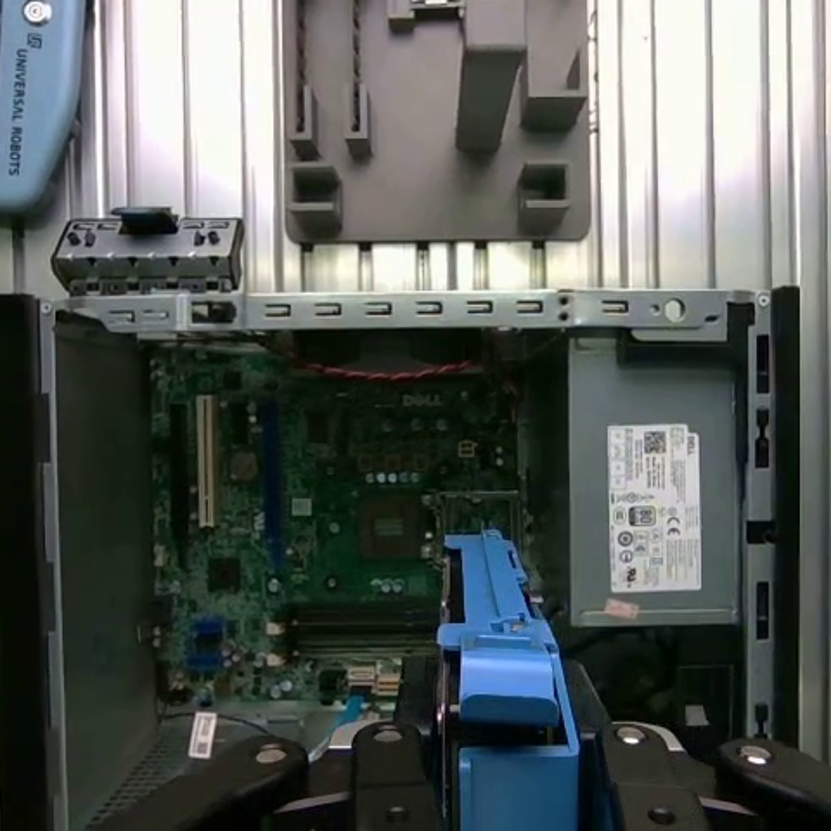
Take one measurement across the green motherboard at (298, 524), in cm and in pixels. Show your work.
Physical size ≈ 24.3 cm
Edges: (154, 524), (521, 524)
Size in the image = 521 − 154 = 367 px
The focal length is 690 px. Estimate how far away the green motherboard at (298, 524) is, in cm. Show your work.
Distance = focal length × physical size / size in the image = 690 × 24.3 / 367 = 45.7 cm
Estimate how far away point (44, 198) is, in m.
0.465
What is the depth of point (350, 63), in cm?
44.6
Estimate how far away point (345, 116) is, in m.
0.448
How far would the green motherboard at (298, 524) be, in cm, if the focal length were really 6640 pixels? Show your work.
Distance = focal length × physical size / size in the image = 6640 × 24.3 / 367 = 439.7 cm
